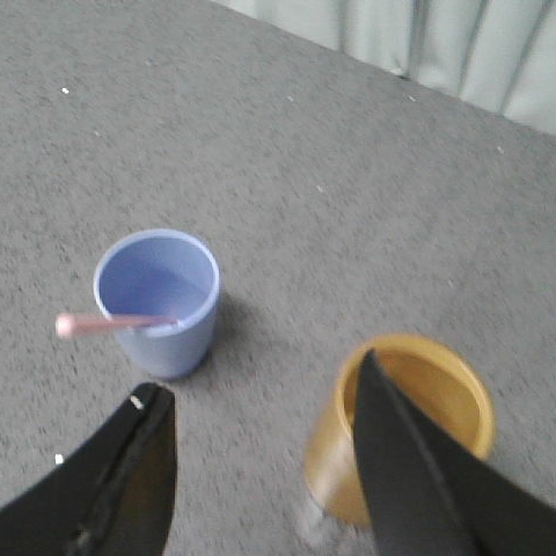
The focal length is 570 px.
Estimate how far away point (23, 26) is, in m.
0.670
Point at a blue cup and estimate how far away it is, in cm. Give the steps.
Pixel: (156, 271)
Opposite edges: (129, 235), (199, 359)
Size in the image = √((199 - 129)² + (359 - 235)²) = 142 px
Physical size ≈ 10.4 cm
Distance from the camera = focal length · physical size / size in the image = 570 · 10.4 / 142 = 41.7 cm
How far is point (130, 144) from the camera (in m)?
0.573
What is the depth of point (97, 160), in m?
0.559
